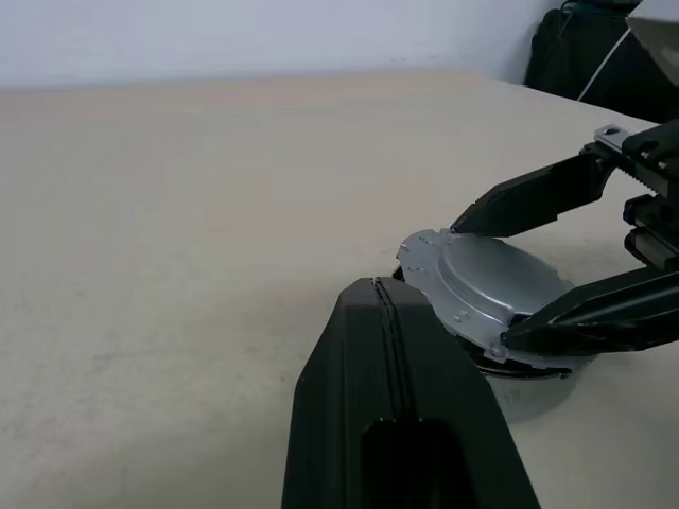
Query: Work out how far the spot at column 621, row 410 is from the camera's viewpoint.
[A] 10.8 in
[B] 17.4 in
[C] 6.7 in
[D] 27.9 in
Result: [C]
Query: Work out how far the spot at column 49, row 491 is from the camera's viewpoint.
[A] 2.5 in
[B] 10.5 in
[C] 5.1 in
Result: [C]
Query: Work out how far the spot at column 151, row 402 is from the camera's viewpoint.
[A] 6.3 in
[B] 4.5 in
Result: [A]
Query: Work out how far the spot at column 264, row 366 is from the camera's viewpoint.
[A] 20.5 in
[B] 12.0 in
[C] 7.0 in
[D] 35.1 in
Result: [C]
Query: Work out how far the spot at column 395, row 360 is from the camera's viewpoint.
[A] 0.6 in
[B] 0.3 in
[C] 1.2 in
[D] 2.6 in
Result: [D]
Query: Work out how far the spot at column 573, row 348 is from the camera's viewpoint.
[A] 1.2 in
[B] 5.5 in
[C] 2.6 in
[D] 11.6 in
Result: [B]
